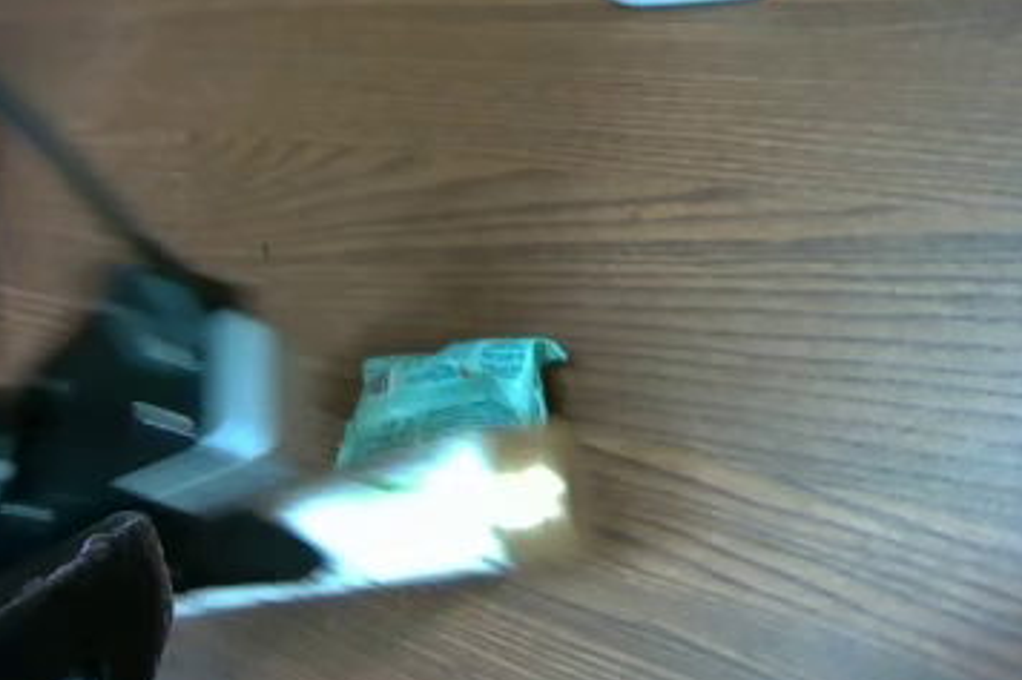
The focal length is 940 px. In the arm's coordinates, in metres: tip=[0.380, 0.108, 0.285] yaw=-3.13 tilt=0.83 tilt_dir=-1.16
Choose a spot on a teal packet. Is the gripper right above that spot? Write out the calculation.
Teal packet: at (463, 388)
Spot straight below the gripper: (917, 548)
Gap right in the image ≈ -0.187 m
Gap up in the image ≈ 0.066 m
Image right, in the arm's axes = (cos(yaw), sin(yaw)) = (cos(-3.13), sin(-3.13)) = (-1.000, -0.012)
Image up, in the arm's axes = (-sin(yaw), cos(yaw)) = (0.012, -1.000)
Move = gap right * image right + gap up * image up = -0.187 * (-1.000, -0.012) + 0.066 * (0.012, -1.000) = (0.188, -0.064) m
New position = tip + move = (0.380, 0.108) + (0.188, -0.064) = (0.568, 0.044) m
Distance to move = sqrt(0.188^2 + (-0.064)^2) = 0.199 m
Lined up (within 0.02 m)? 0.199 >= 0.02, so no
